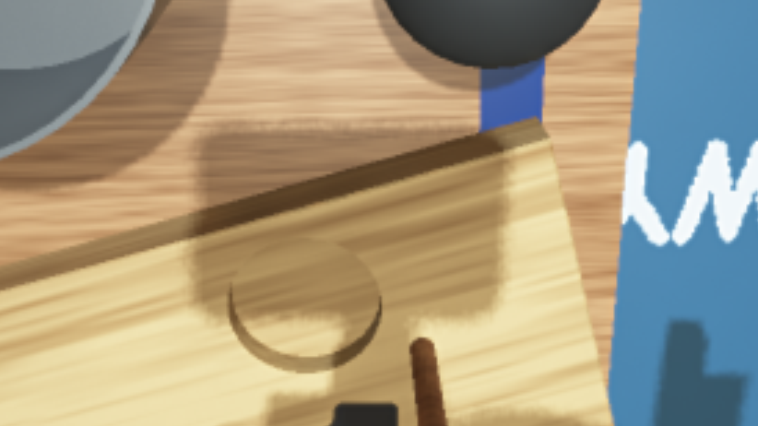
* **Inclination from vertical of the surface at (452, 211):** 90°
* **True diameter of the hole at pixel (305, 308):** 33 mm
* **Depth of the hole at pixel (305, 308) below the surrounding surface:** 7 mm
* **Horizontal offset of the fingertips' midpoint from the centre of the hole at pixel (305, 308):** 52 mm
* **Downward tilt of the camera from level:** 67°
